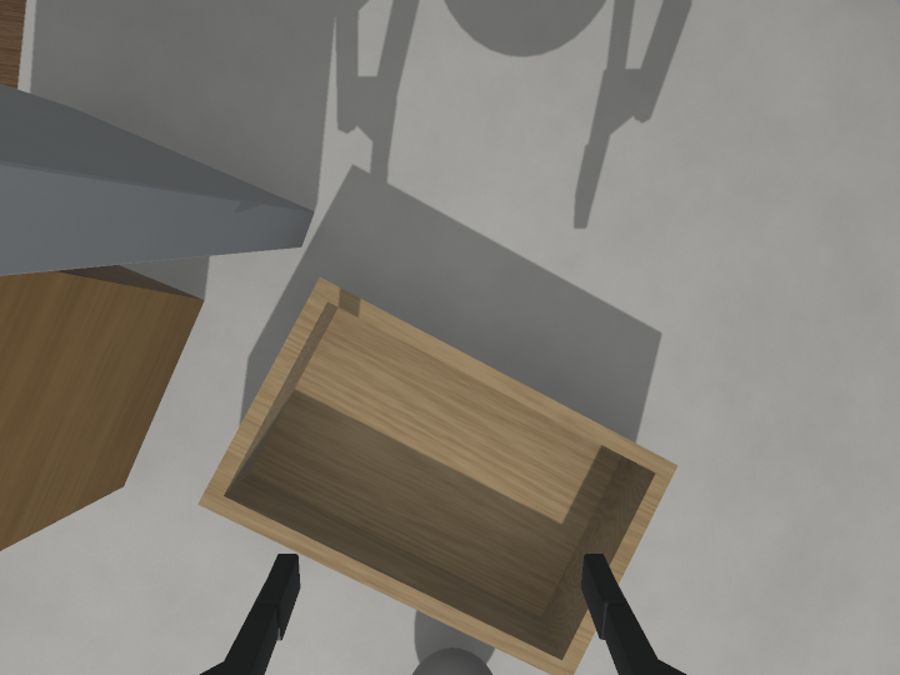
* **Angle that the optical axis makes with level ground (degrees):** 85
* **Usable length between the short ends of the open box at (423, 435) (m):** 0.154
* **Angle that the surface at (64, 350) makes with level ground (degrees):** 90
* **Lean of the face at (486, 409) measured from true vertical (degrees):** 90
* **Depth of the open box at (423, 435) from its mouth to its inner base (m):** 0.035
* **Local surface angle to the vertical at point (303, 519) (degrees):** 0
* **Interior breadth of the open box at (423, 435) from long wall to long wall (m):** 0.087
